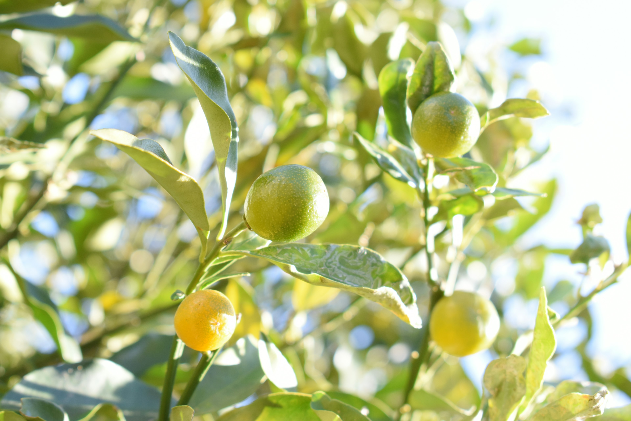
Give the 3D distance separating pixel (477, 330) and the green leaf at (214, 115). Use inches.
5.7 in
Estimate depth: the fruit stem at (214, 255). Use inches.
8.2 in
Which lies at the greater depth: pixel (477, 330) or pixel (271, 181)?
pixel (477, 330)
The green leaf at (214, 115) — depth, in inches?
8.1 in
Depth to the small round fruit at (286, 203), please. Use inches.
7.6 in
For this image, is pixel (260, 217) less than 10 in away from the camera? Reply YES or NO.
YES
